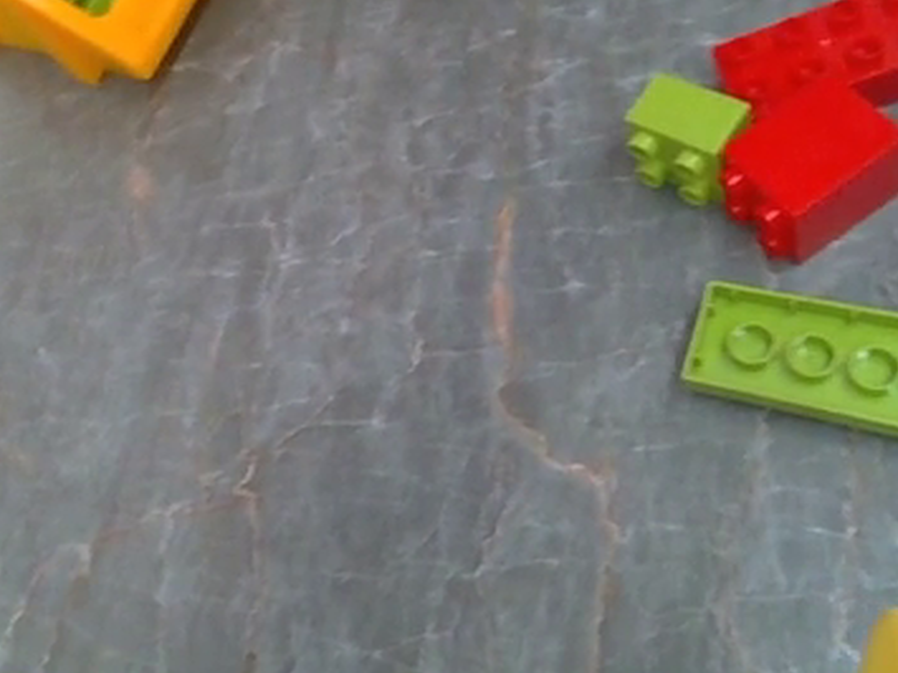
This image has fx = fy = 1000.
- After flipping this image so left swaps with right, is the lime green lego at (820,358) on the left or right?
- left
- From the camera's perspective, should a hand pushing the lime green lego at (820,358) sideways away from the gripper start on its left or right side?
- left
